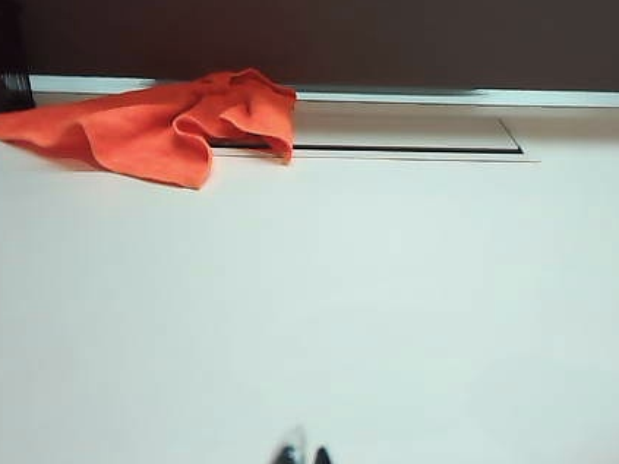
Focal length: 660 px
**Question:** the depth at point (438, 25)?
**Answer:** 66.7 cm

**Question:** Which of point (305, 300) and point (94, 27) is the camera farther from?
**Answer:** point (94, 27)

**Question:** Point (13, 120) is how far from the camera?
**Answer:** 61.6 cm

**Question:** How far is point (305, 300) to point (13, 120)?
**Answer:** 36.4 cm

**Question:** What depth would a depth sensor at the camera report for point (186, 261)?
**Answer:** 44.1 cm

**Question:** Estimate the distance between the camera and point (151, 271).
**Answer:** 43.0 cm

**Question:** How far is point (577, 283) from me, looking through this camera?
**Answer:** 42.1 cm

